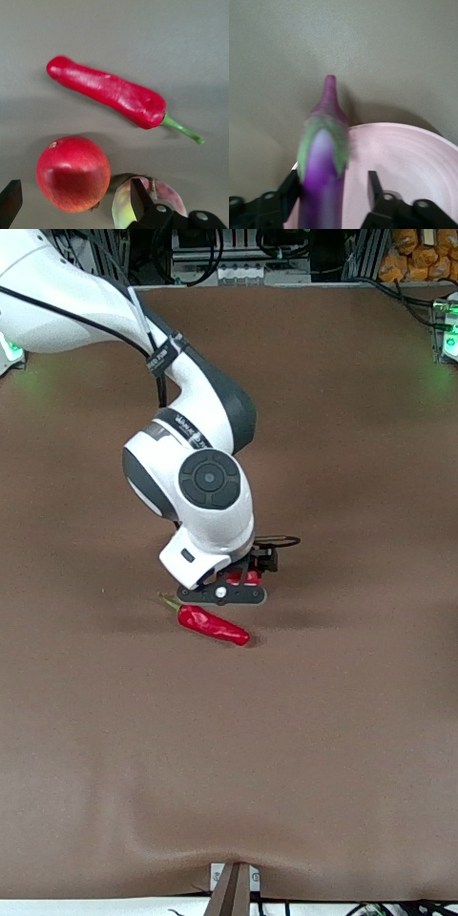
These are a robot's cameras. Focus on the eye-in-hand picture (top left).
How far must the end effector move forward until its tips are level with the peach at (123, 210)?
19 mm
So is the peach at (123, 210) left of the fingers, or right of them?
Right
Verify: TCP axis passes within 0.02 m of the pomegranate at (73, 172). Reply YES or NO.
YES
